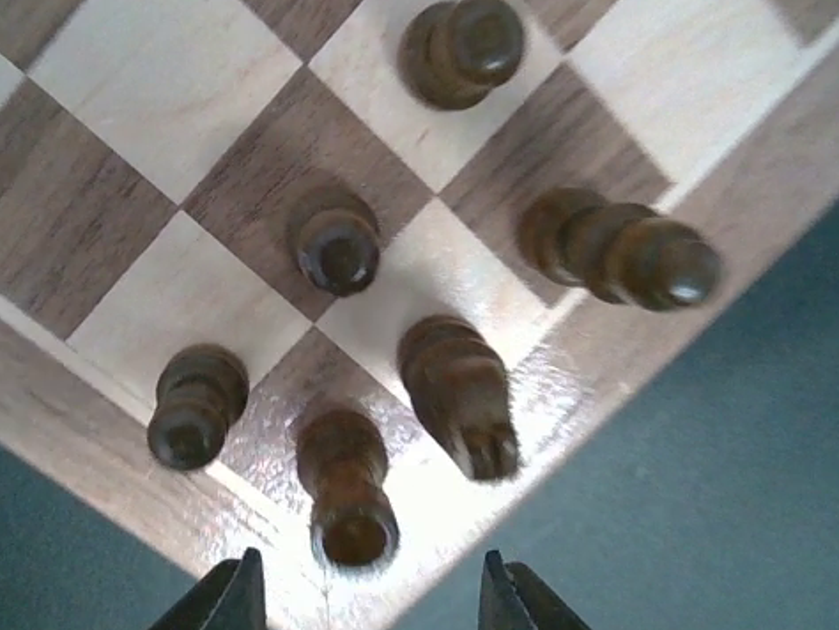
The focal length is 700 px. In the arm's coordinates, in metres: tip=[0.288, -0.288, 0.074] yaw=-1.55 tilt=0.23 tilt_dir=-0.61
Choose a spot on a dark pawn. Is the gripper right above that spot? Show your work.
Dark pawn: at (204, 383)
Where the gripper would land: (371, 575)
Error right in the image ≈ -0.024 m
Error up in the image ≈ 0.025 m
Image right, in the arm's axes = (cos(yaw), sin(yaw)) = (cos(-1.55), sin(-1.55)) = (0.021, -1.000)
Image up, in the arm's axes = (-sin(yaw), cos(yaw)) = (1.000, 0.021)
Move = error right × image right + error up × image up = -0.024 × (0.021, -1.000) + 0.025 × (1.000, 0.021) = (0.024, 0.025) m
Target = tip + move = (0.288, -0.288) + (0.024, 0.025) = (0.312, -0.263) m
Length of the move = √(0.024² + 0.025²) = 0.035 m
Lined up (within 0.02 m)? 0.035 ≥ 0.02, so no
